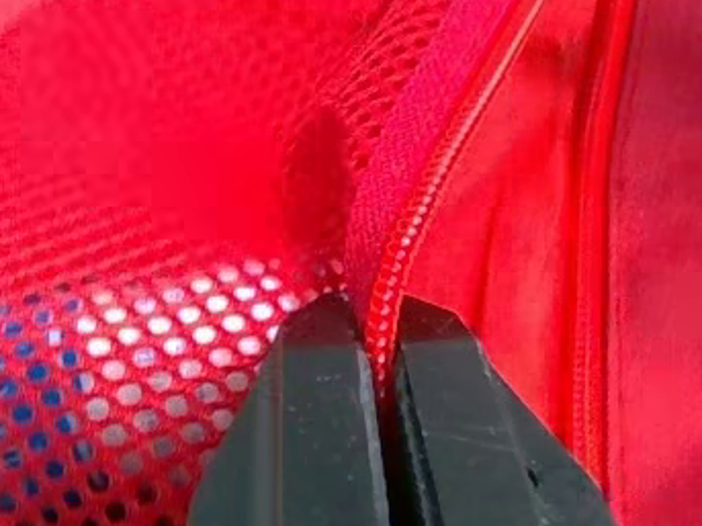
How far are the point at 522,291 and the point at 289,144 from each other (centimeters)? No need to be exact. 4
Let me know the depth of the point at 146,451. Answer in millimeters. 89
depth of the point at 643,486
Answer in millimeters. 110
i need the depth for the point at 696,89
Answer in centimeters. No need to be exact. 15
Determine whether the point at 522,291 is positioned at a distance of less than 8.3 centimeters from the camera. No.
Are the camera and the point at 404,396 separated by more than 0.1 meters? No.
